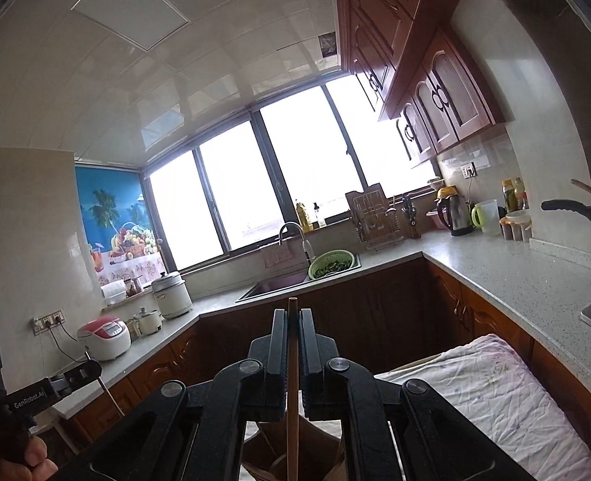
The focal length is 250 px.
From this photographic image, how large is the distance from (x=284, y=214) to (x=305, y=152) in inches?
22.12

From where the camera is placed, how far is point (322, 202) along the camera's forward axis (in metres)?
2.03

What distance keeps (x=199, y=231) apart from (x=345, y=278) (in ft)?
5.18

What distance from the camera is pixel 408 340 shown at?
1287mm

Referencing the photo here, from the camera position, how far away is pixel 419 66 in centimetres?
89.5

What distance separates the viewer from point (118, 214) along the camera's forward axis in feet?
6.15

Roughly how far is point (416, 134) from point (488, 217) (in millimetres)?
712

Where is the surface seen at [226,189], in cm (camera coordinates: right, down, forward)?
(-63.5, -47.1, 223.8)

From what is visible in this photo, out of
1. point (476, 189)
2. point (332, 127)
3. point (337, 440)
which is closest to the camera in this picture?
point (337, 440)

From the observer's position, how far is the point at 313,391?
6.7cm

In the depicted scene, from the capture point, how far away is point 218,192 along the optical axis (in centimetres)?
225.8

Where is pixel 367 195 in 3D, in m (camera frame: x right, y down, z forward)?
(0.499, -0.314, 1.685)

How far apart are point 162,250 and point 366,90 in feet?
7.81

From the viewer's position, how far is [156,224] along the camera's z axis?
7.666 feet

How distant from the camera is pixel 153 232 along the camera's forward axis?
2297 millimetres

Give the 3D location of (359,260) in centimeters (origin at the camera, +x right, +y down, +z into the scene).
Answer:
(38.8, 12.1, 150.8)

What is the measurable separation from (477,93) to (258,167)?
1834mm

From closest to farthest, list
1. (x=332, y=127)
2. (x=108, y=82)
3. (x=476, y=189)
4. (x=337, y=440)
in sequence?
(x=337, y=440), (x=108, y=82), (x=476, y=189), (x=332, y=127)

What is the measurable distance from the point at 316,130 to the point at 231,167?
2.734 feet

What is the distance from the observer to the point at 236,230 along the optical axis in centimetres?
225.9

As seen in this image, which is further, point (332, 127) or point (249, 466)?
point (332, 127)

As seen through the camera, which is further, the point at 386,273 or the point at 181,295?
the point at 181,295

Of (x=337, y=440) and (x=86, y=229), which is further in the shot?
(x=86, y=229)
